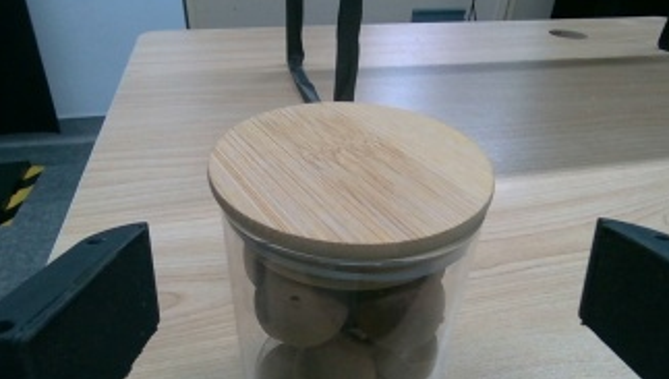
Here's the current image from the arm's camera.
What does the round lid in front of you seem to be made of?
It seems to be made of wood or bamboo.
Can you tell if the spot at pixel <313, 208> is closer to the camera than the spot at pixel <81, 59>? Return a boolean.
True
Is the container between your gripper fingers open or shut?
Shut, with its lid on.
Estimate how far from the lens the spot at pixel <346, 160> is. [centimetres]
11.1 cm.
depth check: the spot at pixel <566, 168> vs the jar seen at <351, 280>, which is farther
The spot at pixel <566, 168>.
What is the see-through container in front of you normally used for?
It is normally used for storing food or other small items.
camera to the spot at pixel <522, 77> distance pls
[centimetres]
43.9 cm.
